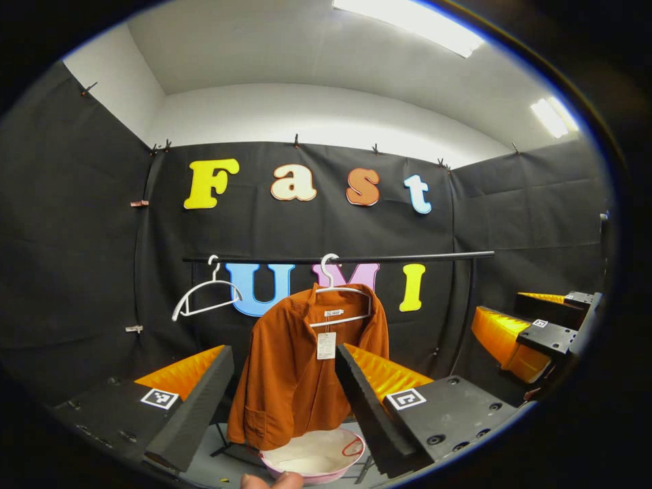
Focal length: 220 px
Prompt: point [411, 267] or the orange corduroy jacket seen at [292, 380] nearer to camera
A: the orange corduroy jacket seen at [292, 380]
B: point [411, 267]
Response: A

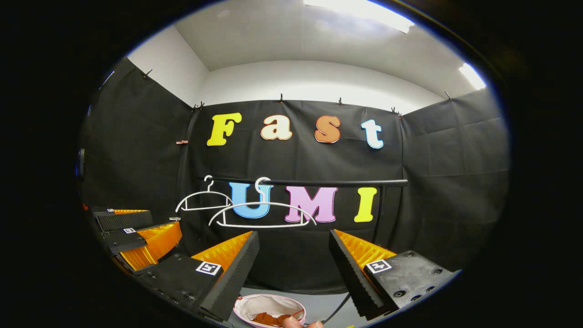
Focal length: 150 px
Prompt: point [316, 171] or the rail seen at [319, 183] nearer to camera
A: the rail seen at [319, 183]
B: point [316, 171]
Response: A

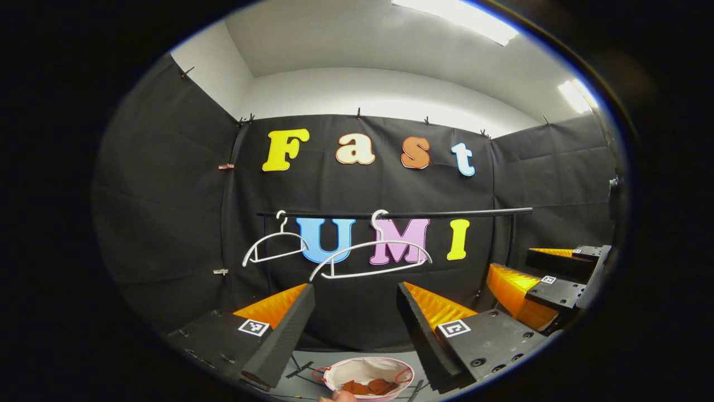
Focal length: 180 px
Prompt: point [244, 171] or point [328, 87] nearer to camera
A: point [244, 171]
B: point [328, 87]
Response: A

